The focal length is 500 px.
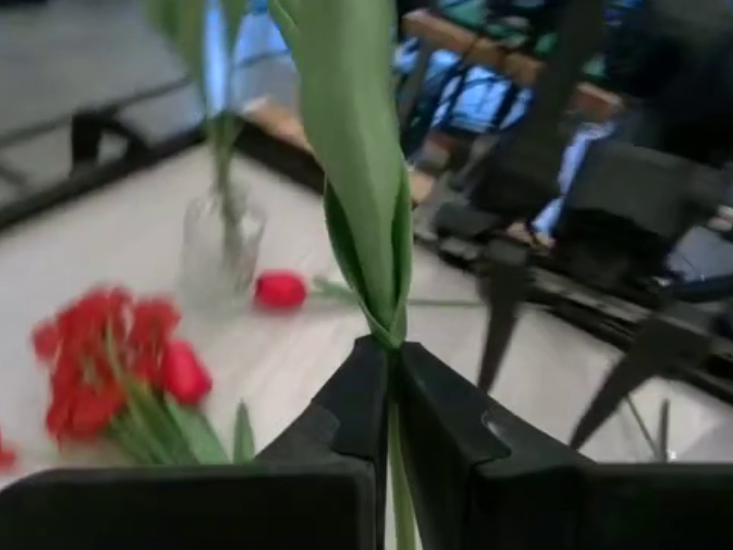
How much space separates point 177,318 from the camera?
0.366m

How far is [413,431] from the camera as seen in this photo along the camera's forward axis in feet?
0.281

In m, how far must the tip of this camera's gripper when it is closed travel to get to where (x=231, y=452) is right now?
0.261

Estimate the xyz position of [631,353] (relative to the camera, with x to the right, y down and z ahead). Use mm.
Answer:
(126, 38, 240)

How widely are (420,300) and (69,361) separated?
329mm

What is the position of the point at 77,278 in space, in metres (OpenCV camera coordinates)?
(-0.242, 0.003, 0.400)

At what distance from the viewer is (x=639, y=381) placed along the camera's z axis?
240 mm

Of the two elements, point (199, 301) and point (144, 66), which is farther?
point (144, 66)

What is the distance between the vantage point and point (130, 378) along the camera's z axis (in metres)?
0.304

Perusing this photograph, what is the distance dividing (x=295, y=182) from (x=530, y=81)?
1322 mm

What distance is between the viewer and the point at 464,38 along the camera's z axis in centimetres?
169.6

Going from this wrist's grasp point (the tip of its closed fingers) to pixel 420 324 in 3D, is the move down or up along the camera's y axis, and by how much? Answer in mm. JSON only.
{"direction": "down", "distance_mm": 29}

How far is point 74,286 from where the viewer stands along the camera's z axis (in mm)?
394

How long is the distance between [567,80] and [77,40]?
3.133 m

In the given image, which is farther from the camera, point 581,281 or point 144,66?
point 144,66

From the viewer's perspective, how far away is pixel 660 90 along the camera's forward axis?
0.272 m

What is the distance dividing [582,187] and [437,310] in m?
0.293

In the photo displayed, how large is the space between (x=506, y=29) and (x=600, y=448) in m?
1.630

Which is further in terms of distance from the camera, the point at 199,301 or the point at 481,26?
the point at 481,26

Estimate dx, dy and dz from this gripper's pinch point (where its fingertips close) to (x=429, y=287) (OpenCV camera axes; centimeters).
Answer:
(6.3, -0.6, 43.1)

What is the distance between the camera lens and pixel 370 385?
8.1 cm

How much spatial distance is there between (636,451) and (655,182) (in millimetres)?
329

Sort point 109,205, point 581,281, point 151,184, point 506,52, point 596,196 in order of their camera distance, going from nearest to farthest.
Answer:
point 596,196 < point 581,281 < point 109,205 < point 151,184 < point 506,52

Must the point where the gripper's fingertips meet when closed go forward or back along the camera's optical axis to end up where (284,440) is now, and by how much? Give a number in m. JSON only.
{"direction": "back", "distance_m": 0.046}

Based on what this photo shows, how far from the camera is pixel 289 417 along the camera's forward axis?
1.199ft

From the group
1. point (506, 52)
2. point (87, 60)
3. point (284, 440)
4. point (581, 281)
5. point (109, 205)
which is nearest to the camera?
point (284, 440)

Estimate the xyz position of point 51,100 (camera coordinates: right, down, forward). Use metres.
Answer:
(-1.437, -0.797, 2.181)
